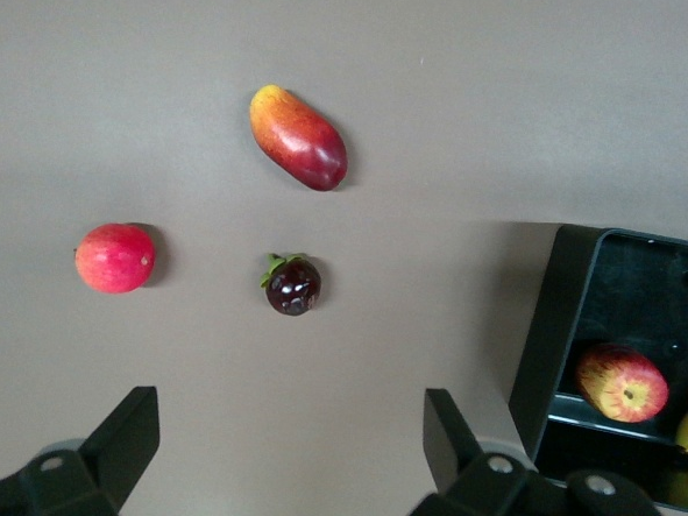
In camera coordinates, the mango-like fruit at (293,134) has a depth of 43.1 centimeters.
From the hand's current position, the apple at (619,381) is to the right.
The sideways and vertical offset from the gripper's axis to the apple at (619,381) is 29.8 centimeters right and 9.5 centimeters down.
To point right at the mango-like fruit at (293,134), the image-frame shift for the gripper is up.
